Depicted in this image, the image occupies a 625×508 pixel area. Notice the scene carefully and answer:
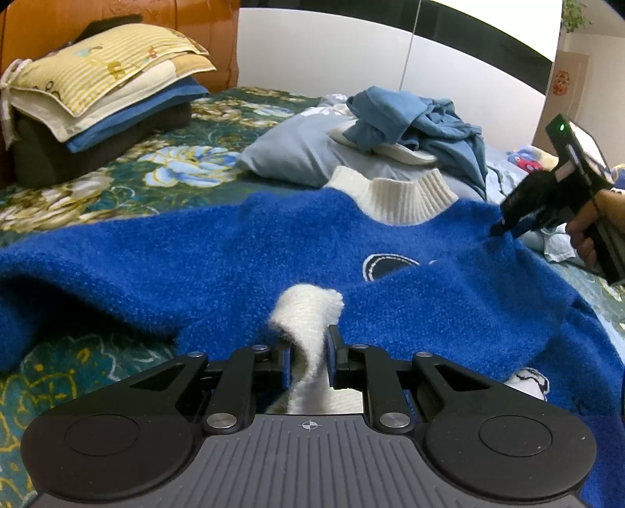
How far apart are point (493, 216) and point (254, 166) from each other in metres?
0.354

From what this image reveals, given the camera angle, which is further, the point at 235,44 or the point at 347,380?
the point at 235,44

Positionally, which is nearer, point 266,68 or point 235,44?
point 235,44

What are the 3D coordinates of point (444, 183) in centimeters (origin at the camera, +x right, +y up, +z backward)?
(18.9, 11.7, -36.7)

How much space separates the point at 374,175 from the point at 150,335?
337mm

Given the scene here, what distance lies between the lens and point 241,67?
1376 mm

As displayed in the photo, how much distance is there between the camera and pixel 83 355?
0.144 m

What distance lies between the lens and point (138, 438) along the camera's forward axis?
0.048 metres

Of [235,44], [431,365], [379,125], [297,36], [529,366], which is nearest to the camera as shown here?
[431,365]

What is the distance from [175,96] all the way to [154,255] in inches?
16.99

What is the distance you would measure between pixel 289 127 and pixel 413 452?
0.481 metres

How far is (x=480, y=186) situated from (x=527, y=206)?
0.554 feet

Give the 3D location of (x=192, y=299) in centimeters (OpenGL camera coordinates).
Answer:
(-7.7, -2.1, -18.2)

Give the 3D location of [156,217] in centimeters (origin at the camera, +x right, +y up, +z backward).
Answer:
(-14.4, 4.7, -24.6)

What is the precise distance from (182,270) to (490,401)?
8.25 inches

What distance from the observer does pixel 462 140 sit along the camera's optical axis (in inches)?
15.73

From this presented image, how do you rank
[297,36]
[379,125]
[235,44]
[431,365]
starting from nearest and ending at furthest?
[431,365] → [379,125] → [235,44] → [297,36]

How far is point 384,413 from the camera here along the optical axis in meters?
0.063

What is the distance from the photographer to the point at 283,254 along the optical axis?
23.9 cm

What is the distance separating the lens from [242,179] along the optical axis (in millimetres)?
406

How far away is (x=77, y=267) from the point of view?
0.416 ft

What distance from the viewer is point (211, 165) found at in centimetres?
43.6

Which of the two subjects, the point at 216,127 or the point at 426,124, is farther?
the point at 216,127
